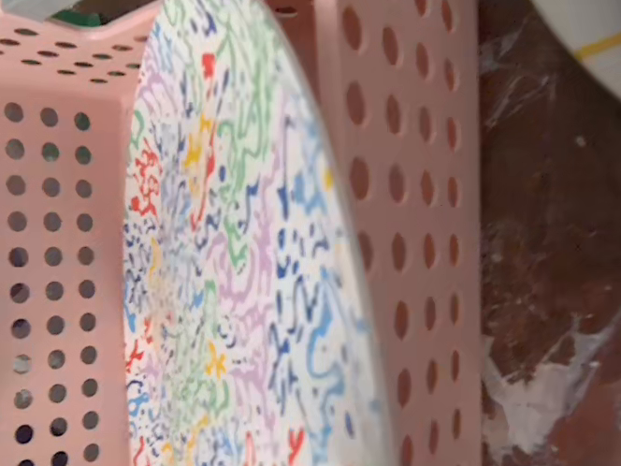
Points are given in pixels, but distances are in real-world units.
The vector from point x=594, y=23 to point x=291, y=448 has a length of 12.1 centimetres.
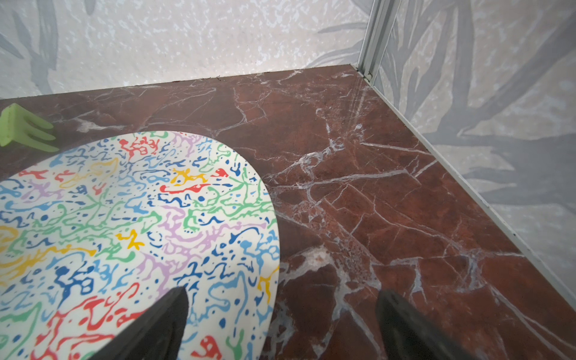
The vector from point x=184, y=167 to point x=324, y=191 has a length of 14.1 centimetres.
